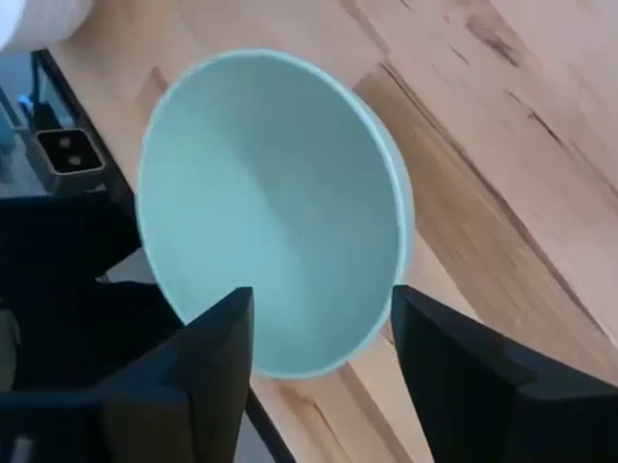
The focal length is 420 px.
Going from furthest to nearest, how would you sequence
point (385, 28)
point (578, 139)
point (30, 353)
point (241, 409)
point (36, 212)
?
point (36, 212) > point (30, 353) > point (385, 28) > point (578, 139) > point (241, 409)

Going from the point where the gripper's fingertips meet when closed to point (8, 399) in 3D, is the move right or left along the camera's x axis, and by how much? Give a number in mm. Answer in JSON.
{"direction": "left", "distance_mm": 31}

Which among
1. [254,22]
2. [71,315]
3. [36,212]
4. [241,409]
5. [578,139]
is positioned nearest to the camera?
[241,409]

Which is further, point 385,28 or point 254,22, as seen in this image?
point 254,22

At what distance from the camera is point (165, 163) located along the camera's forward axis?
0.742ft

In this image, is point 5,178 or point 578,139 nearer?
point 578,139

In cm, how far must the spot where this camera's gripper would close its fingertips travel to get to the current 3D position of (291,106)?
13.6

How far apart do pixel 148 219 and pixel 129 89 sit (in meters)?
0.155

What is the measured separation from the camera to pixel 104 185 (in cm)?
34.6

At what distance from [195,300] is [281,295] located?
0.048 m

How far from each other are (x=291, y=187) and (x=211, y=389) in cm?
19.6

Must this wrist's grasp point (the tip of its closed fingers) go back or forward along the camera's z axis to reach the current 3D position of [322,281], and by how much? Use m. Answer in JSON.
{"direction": "forward", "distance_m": 0.122}

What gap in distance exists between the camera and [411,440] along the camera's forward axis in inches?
10.57

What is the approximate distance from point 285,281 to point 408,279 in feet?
0.231

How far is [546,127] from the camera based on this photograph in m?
0.194

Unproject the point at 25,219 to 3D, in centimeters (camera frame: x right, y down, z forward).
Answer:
(-48.6, -2.1, 68.8)

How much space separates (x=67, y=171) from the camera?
0.316 meters

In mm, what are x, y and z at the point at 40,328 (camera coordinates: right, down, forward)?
(-393, 142, 588)

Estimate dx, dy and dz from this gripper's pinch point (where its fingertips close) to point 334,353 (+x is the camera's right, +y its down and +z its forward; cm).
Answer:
(0.6, 3.7, 8.3)

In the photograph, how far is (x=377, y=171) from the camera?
0.213 m

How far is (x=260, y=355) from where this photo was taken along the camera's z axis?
21.3 centimetres

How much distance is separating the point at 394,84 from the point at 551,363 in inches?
7.25

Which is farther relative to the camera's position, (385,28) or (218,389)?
(385,28)

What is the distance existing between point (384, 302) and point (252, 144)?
4.73 inches

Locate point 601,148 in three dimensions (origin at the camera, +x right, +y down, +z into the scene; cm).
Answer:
(12.5, -3.6, 18.5)

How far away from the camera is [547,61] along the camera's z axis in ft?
0.615

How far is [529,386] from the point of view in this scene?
0.060 m
